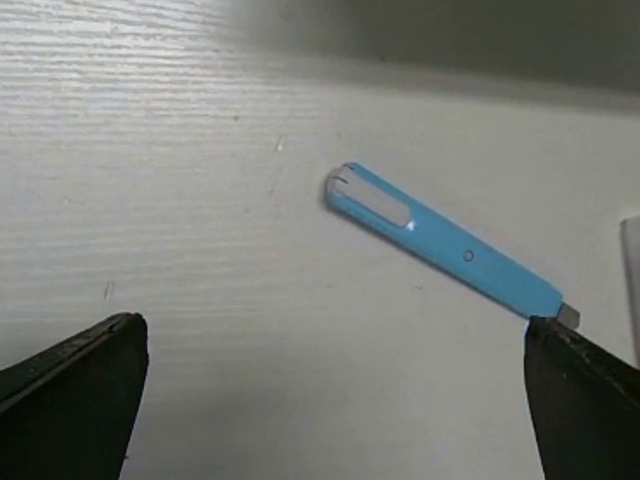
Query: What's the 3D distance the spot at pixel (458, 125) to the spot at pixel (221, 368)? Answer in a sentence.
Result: The distance of the spot at pixel (458, 125) from the spot at pixel (221, 368) is about 13.9 centimeters.
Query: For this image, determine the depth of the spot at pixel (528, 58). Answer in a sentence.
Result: In this image, the depth of the spot at pixel (528, 58) is roughly 29.5 centimeters.
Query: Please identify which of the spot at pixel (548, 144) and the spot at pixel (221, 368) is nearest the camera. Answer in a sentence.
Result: Weighing the spot at pixel (548, 144) against the spot at pixel (221, 368) for camera distance, the nearer is the spot at pixel (221, 368).
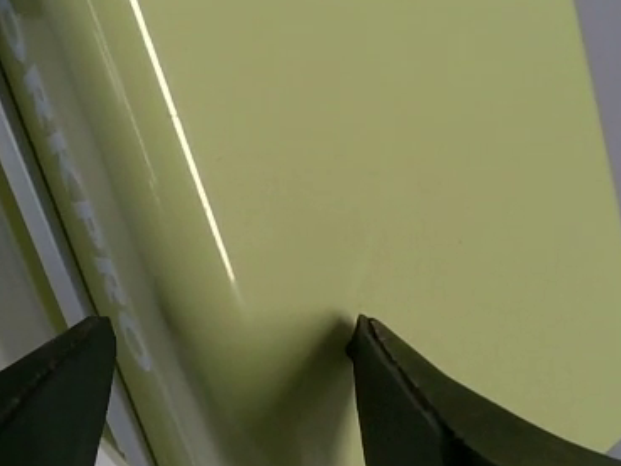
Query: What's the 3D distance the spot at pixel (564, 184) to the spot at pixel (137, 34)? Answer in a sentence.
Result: The distance of the spot at pixel (564, 184) from the spot at pixel (137, 34) is about 12.5 centimeters.
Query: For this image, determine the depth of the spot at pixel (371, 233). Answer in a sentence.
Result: In this image, the depth of the spot at pixel (371, 233) is roughly 15.5 centimeters.
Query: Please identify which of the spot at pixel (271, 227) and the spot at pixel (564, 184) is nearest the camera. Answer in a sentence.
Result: Weighing the spot at pixel (271, 227) against the spot at pixel (564, 184) for camera distance, the nearer is the spot at pixel (271, 227).
